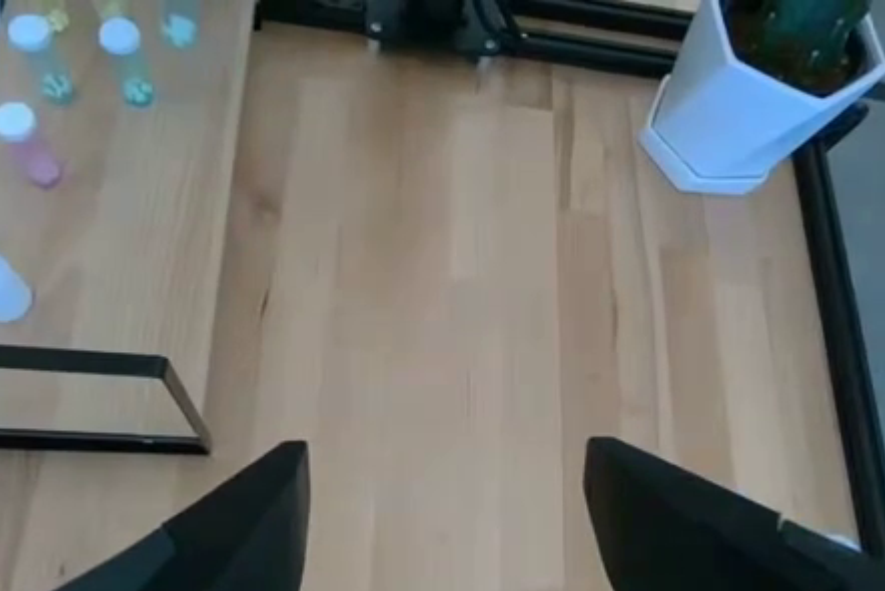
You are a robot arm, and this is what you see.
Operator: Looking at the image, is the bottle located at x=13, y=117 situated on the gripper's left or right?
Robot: left
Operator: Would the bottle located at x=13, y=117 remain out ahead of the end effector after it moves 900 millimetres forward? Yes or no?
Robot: no
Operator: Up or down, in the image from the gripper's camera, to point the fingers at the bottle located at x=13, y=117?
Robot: up
